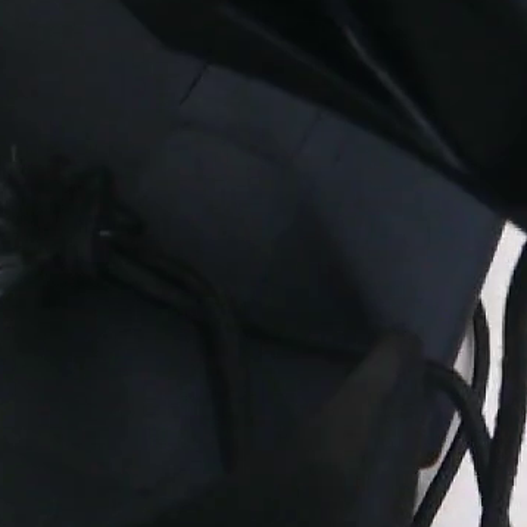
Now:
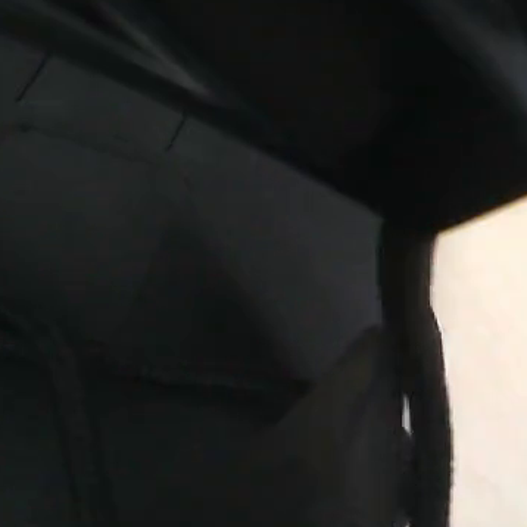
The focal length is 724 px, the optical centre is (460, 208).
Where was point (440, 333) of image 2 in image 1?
[487, 323]
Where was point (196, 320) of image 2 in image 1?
[311, 293]
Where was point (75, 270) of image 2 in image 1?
[223, 243]
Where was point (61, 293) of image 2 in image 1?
[211, 261]
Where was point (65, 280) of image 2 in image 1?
[215, 251]
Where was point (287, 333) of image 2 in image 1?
[380, 312]
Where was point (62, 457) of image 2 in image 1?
[209, 388]
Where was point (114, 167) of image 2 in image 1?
[254, 162]
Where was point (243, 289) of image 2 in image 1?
[348, 273]
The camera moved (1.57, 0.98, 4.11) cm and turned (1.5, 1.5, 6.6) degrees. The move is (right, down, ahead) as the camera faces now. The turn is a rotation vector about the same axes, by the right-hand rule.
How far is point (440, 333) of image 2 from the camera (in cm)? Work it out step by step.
Same point in image 1: (487, 323)
Lens distortion: small
Corrected for the turn = (487, 323) rotated by (-1.5, -1.5, -6.6) degrees = (482, 340)
Disparity in x = 482 - 440 = 42 px
Pixels from centre = 482 - 460 = 22 px
Depth = (focal length · move right - pixels from centre · move ahead) / disparity = (724 · 1.57 - 22 · 4.11) / 42 = (1136.68 - 90.42) / 42 = 1046.26 / 42 = 24.9 cm
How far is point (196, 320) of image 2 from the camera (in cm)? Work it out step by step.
Same point in image 1: (311, 293)
Lens distortion: small
Corrected for the turn = (311, 293) rotated by (-1.5, -1.5, -6.6) degrees = (303, 331)
Disparity in x = 303 - 196 = 107 px
Pixels from centre = 303 - 460 = -157 px
Depth = (focal length · move right - pixels from centre · move ahead) / disparity = (724 · 1.57 - (-157) · 4.11) / 107 = (1136.68 - (-645.27)) / 107 = 1781.95 / 107 = 16.7 cm
